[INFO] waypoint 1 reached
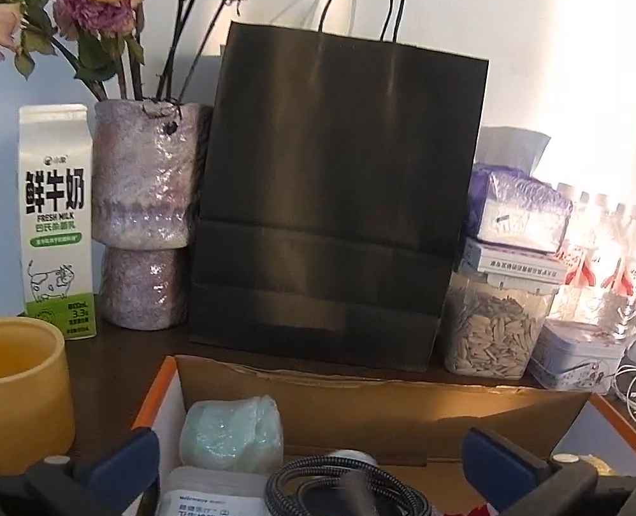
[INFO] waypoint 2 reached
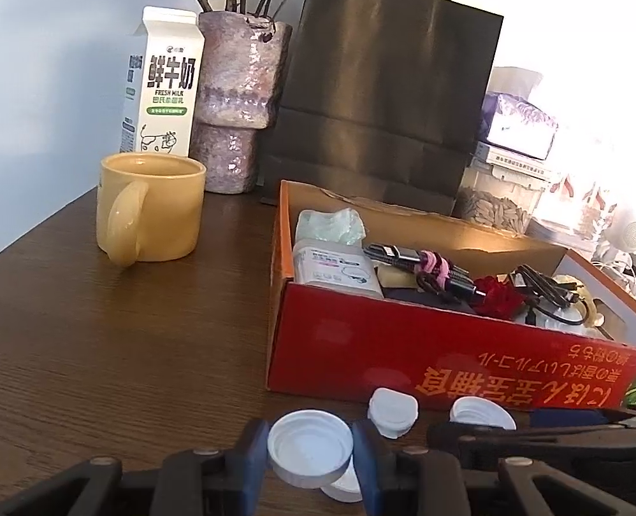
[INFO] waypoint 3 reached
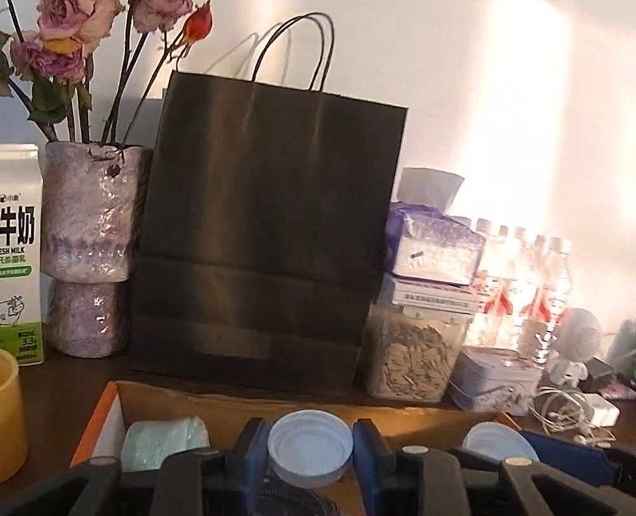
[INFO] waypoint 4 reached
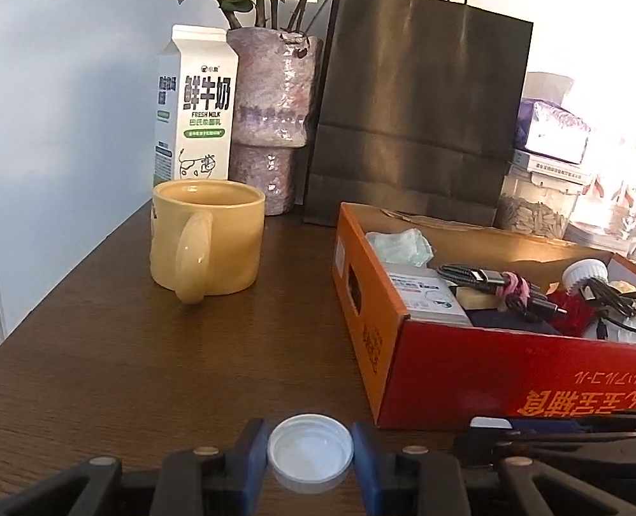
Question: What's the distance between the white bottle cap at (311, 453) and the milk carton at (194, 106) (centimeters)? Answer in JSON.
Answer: {"value_cm": 45.3}

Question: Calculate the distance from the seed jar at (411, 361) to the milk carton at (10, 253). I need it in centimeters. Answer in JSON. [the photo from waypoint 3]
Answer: {"value_cm": 44.5}

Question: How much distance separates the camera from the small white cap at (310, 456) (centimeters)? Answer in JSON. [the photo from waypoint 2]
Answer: {"value_cm": 12.8}

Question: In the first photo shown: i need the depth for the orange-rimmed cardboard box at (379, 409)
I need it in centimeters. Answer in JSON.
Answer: {"value_cm": 31.2}

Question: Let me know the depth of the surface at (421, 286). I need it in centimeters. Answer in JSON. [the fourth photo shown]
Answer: {"value_cm": 33.9}

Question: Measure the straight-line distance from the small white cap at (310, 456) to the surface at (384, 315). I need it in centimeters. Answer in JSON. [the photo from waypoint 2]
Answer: {"value_cm": 12.3}

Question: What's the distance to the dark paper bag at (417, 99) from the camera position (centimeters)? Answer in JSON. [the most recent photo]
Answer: {"value_cm": 57.1}

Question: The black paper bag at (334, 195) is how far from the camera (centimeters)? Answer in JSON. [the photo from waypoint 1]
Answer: {"value_cm": 45.0}

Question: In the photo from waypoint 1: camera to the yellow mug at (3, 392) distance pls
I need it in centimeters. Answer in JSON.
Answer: {"value_cm": 22.3}

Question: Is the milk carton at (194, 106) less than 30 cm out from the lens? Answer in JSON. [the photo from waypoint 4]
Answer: {"value": false}

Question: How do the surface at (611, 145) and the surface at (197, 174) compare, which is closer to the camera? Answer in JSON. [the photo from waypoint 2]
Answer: {"value": "surface at (197, 174)"}

